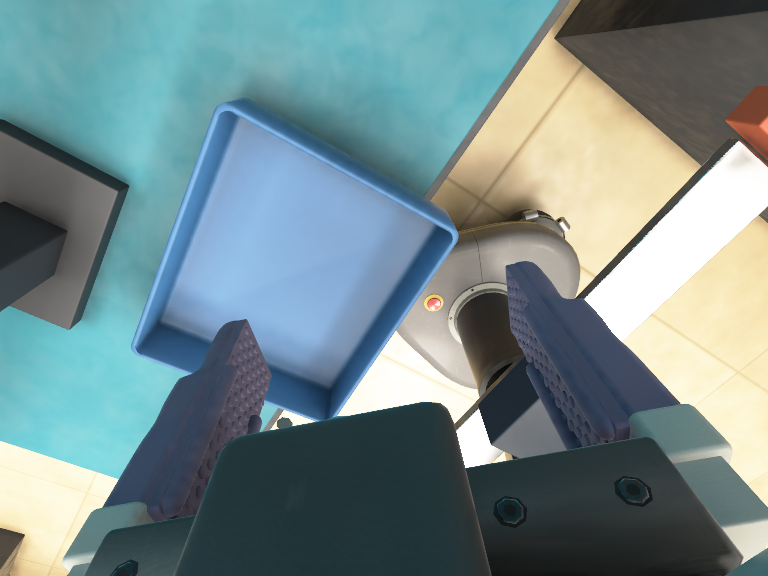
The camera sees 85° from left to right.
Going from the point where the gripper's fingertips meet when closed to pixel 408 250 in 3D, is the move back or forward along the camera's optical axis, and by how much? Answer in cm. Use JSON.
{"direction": "forward", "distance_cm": 23.4}

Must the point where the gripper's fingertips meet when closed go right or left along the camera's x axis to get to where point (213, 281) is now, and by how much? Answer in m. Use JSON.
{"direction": "left", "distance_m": 0.161}

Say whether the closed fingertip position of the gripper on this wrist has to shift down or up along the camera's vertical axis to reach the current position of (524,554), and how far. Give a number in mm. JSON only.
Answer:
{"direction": "down", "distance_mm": 23}

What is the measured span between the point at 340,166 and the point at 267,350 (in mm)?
224

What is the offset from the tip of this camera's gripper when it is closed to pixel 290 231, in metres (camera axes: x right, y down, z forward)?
(-0.083, -0.064, 0.221)

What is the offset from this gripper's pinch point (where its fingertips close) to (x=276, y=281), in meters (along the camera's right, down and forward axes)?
(-0.102, -0.019, 0.244)

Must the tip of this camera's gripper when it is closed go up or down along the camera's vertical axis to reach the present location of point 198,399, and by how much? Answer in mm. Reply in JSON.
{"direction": "down", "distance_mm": 18}

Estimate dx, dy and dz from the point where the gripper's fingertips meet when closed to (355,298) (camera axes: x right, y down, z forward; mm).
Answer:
(-27, -3, 256)

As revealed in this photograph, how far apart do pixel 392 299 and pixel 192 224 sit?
191 millimetres

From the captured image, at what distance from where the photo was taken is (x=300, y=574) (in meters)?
0.039

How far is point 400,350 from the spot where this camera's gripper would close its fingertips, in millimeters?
1276

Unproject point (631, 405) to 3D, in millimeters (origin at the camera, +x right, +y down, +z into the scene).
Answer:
(50, 24, 84)

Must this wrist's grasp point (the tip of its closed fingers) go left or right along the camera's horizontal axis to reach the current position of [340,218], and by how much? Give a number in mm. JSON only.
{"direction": "left", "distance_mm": 38}

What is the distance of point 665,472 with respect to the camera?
62mm

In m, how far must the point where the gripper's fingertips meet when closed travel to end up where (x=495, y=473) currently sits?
0.094

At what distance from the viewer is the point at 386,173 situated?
36.2 cm

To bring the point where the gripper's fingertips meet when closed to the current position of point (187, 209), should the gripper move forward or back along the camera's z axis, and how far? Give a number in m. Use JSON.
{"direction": "forward", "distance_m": 0.161}

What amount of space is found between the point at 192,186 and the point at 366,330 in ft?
0.690

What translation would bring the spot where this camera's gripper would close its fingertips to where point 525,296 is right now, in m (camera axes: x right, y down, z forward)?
(0.045, -0.011, -0.029)

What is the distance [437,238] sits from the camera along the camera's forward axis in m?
0.367
